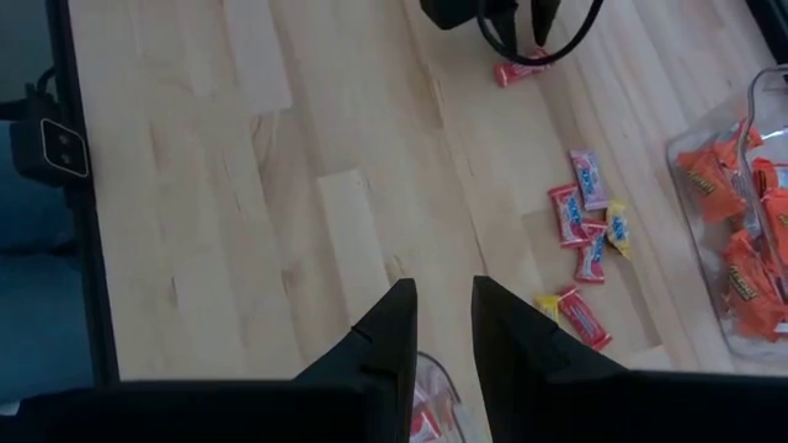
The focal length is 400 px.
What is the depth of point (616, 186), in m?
0.400
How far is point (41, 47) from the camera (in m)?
0.455
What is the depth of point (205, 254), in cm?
36.2
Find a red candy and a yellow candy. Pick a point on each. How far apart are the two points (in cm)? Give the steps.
Red candy: at (573, 307), depth ≈ 36.6 cm
Yellow candy: at (617, 222), depth ≈ 37.9 cm
Difference in the image plane ≈ 9.2 cm
Depth difference = 37.9 - 36.6 = 1.3 cm
Straight-line distance = sqrt(difference in the image plane^2 + depth difference^2) = sqrt(9.2^2 + 1.3^2) = 9.3 cm
